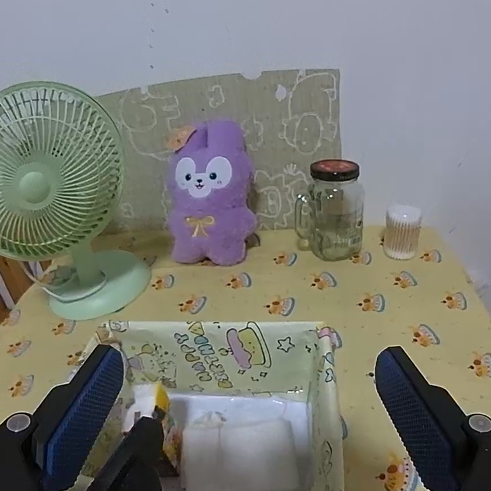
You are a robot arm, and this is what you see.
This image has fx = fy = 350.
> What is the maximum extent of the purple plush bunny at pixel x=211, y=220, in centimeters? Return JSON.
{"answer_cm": 22.5}
